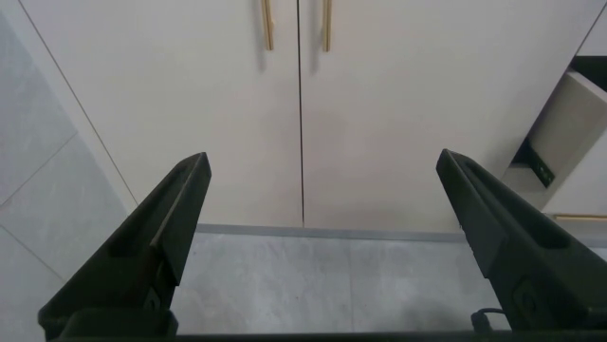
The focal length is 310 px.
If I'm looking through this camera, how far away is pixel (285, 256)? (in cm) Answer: Looks like 79.1 cm.
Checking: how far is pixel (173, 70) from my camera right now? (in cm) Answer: Pixel (173, 70) sits about 48.0 cm away.
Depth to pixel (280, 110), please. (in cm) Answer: Somewhere near 52.2 cm.
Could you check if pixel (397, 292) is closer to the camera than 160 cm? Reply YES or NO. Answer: YES
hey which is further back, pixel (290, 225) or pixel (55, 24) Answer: Pixel (290, 225), I'd say.
